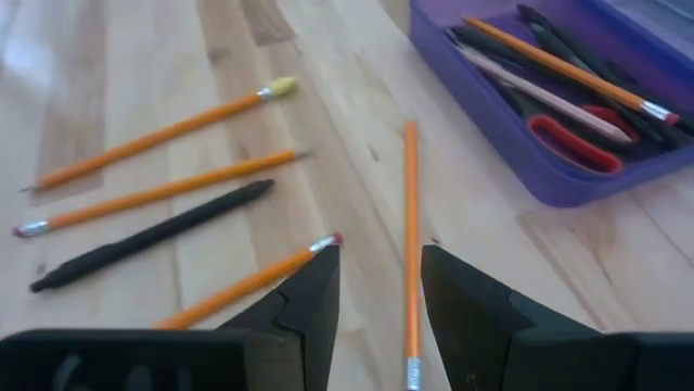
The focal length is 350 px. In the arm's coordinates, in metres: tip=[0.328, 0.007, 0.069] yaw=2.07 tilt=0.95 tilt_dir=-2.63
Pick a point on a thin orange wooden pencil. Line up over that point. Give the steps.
Thin orange wooden pencil: pixel (413, 342)
Going straight down, the gripper lands at: (373, 327)
Error right in the image ≈ 0.019 m
Error up in the image ≈ -0.008 m
Image right, in the arm's axes = (cos(yaw), sin(yaw)) = (cos(2.07), sin(2.07)) = (-0.479, 0.878)
Image up, in the arm's axes = (-sin(yaw), cos(yaw)) = (-0.878, -0.479)
Move = error right · image right + error up · image up = 0.019 · (-0.479, 0.878) + (-0.008) · (-0.878, -0.479) = (-0.002, 0.021) m
New position = tip + move = (0.328, 0.007) + (-0.002, 0.021) = (0.326, 0.028) m
Length of the move = √((-0.002)² + 0.021²) = 0.021 m
Lined up to begin with (within 0.02 m)? 0.021 ≥ 0.02, so no
